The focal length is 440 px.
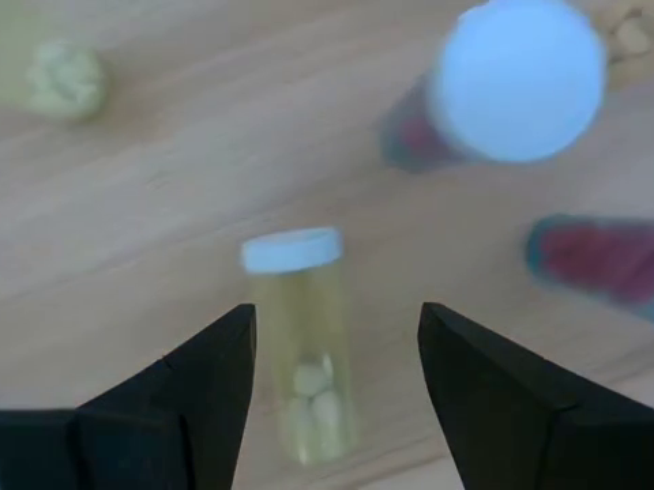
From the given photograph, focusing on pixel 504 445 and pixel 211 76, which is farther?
pixel 211 76

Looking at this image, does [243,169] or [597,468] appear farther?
[243,169]

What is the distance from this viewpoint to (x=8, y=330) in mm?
148

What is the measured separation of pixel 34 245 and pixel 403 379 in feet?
0.453

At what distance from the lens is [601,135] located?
15.2 cm

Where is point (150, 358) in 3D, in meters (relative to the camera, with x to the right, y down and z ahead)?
(-0.063, 0.040, 0.152)

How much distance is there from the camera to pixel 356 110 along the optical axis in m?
0.145

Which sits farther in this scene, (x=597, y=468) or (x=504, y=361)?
(x=504, y=361)

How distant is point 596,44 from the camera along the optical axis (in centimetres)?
6.7

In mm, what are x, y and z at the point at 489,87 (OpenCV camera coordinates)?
(24, -23, 67)

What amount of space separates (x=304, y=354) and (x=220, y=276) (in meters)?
0.039

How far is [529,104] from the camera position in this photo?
0.068 meters

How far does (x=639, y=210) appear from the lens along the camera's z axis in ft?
0.518

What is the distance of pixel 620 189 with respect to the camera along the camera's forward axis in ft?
0.510

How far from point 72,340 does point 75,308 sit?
0.040 feet

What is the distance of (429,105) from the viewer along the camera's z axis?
7.3 cm

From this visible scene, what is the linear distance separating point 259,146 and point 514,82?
0.091 m
